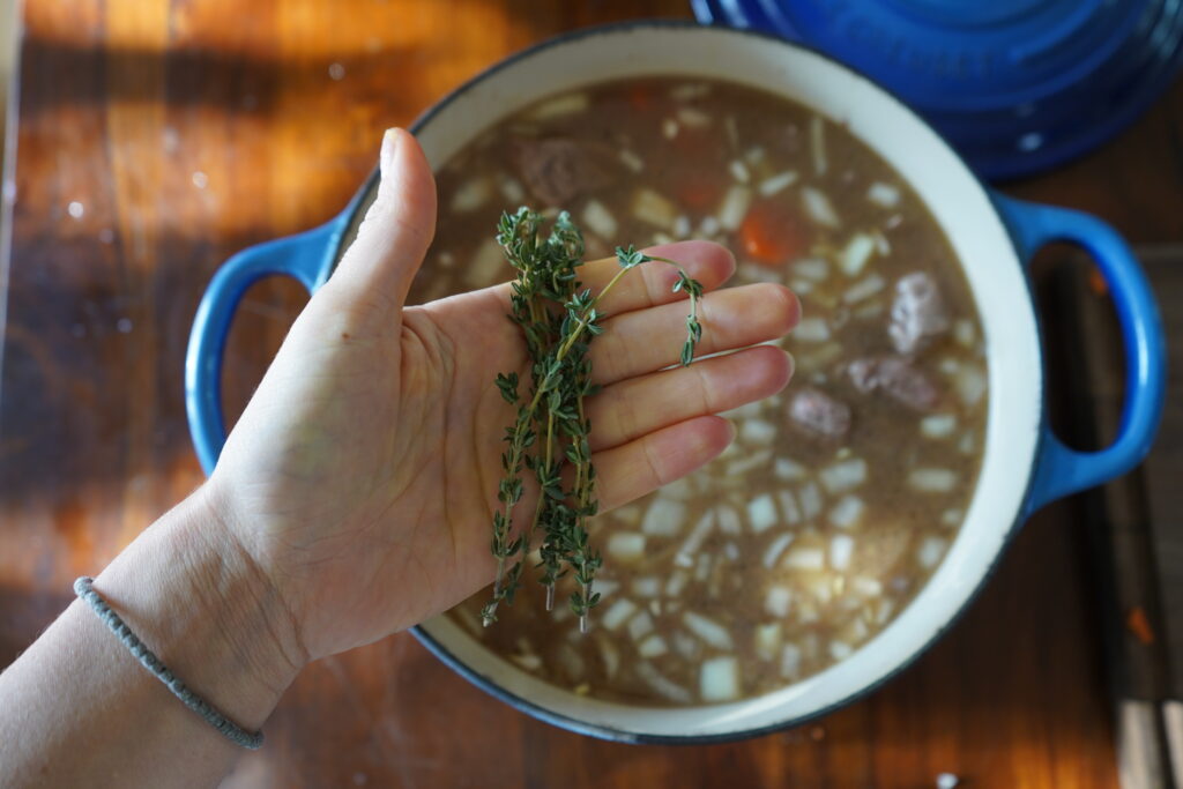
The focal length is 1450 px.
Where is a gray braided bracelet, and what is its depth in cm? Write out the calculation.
Position in the image: (162, 669)
Edge pixels: (75, 586), (254, 749)
Apparent size = sqrt((254 - 75)^2 + (749 - 586)^2) = 242 px
True size: about 6.6 cm
Distance = focal length * true size / apparent size = 1450 * 6.6 / 242 = 39.5 cm
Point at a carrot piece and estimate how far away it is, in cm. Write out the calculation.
Position in the image: (771, 235)
Edge pixels: (748, 214), (795, 257)
Apparent size = sqrt((795 - 748)^2 + (257 - 214)^2) = 64 px
True size: about 2.2 cm
Distance = focal length * true size / apparent size = 1450 * 2.2 / 64 = 49.8 cm
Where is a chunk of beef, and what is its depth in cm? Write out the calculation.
Position in the image: (563, 168)
Edge pixels: (515, 165), (619, 169)
Apparent size = sqrt((619 - 515)^2 + (169 - 165)^2) = 104 px
True size: about 3.5 cm
Distance = focal length * true size / apparent size = 1450 * 3.5 / 104 = 48.8 cm
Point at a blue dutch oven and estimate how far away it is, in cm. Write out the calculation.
Position in the image: (974, 243)
Edge pixels: (236, 257), (1159, 412)
Apparent size = sqrt((1159 - 236)^2 + (412 - 257)^2) = 936 px
True size: about 30.0 cm
Distance = focal length * true size / apparent size = 1450 * 30.0 / 936 = 46.5 cm
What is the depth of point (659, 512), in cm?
47.6
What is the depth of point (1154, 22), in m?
0.500
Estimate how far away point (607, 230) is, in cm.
48.9
